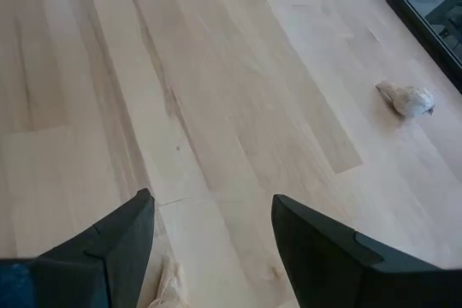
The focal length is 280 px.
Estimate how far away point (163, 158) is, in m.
0.23
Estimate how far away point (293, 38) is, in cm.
36.3
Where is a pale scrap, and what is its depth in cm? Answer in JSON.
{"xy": [165, 287], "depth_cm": 18.6}
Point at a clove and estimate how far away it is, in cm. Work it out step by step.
Location: (406, 97)
Endpoints: (401, 115), (406, 86)
Apparent span = √((406 − 401)² + (115 − 86)²) = 29 px
True span ≈ 3.7 cm
Depth = focal length × true span / apparent span = 280 × 3.7 / 29 = 35.7 cm
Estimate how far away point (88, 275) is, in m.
0.05
